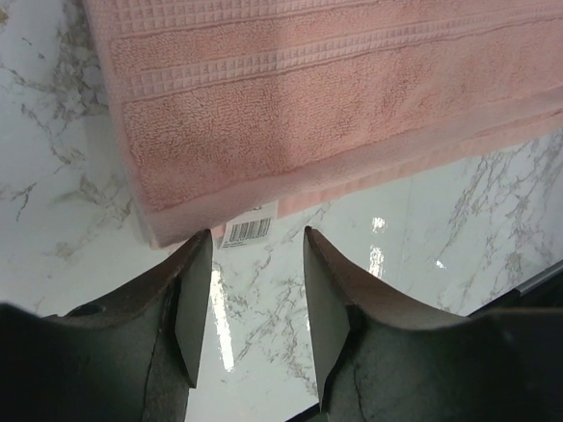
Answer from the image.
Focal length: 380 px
The lateral move that lines the hand up with the small barcode tag at <247, 230> is 0.5 cm to the left.
Along the gripper's pointing direction, the small barcode tag at <247, 230> lies ahead of the fingertips by 2.8 cm.
